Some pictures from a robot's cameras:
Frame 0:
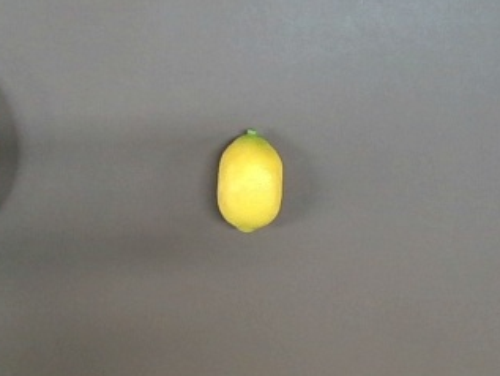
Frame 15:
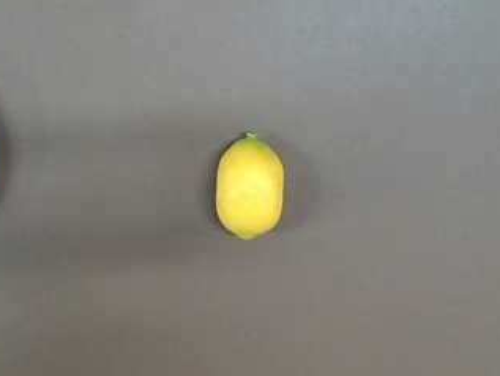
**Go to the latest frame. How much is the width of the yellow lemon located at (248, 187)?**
6.0 centimeters

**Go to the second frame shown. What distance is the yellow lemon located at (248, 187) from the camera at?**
51.3 centimeters

